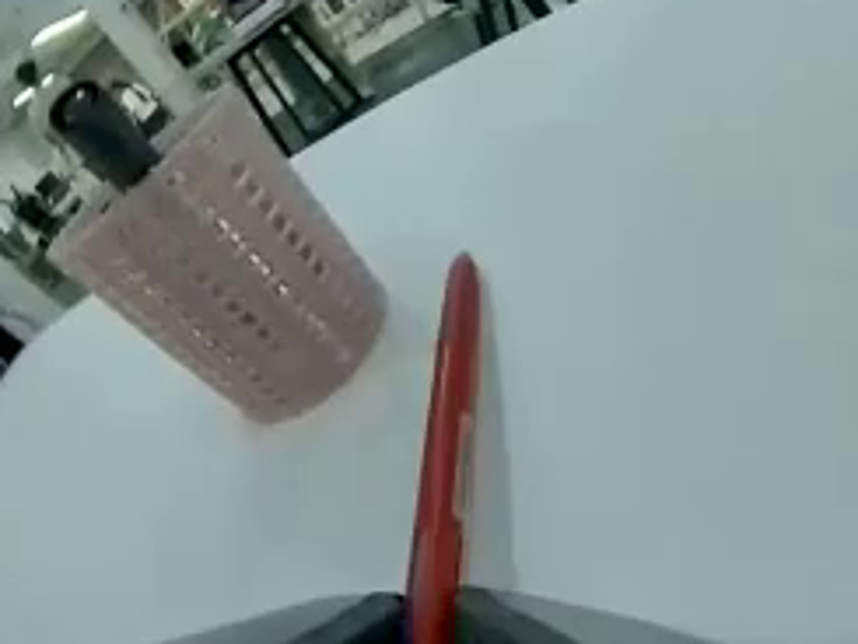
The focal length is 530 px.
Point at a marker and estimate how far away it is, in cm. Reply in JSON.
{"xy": [443, 442], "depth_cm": 13.9}
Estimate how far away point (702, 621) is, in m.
0.091
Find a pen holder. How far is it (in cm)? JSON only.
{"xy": [236, 295], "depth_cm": 16.3}
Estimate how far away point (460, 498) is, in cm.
12.8
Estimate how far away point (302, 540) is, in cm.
15.9
